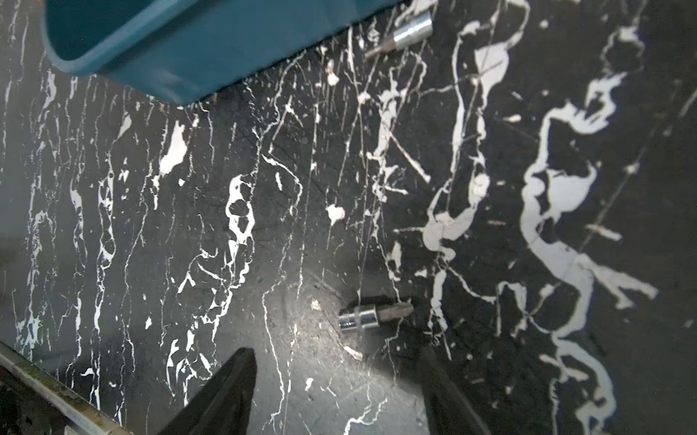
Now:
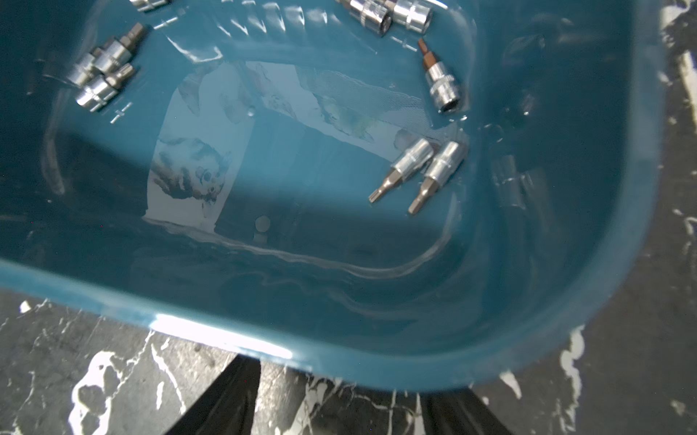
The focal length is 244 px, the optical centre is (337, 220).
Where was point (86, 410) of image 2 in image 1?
[237, 217]
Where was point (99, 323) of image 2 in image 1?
[226, 162]
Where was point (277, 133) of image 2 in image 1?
out of view
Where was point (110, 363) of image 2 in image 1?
[241, 181]
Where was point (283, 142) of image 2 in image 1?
out of view
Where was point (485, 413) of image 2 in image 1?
on the gripper
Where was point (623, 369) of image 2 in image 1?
out of view
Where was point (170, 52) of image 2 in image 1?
out of view
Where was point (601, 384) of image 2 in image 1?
out of view
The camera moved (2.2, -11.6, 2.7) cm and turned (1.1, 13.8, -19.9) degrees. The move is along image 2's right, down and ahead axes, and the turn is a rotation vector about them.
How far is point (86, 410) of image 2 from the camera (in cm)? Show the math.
Same point in image 1: (237, 217)
Lens distortion: small, but non-square pixels can throw off triangulation
Depth by eye ≈ 11.9 cm
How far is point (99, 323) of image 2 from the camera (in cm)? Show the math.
Same point in image 1: (226, 162)
Lens distortion: small
Corrected for the turn = (226, 162) rotated by (-1.1, -13.8, 19.9) degrees = (178, 109)
Shift in y = 109 − 323 = -214 px
Pixels from centre = 109 − 220 = -111 px
Depth = (focal length × move down − pixels from centre × move ahead) / shift = (244 × (-11.6) − (-111) × 2.7) / (-214) = (-2830.4 − (-299.7)) / (-214) = -2530.7 / (-214) = 11.8 cm
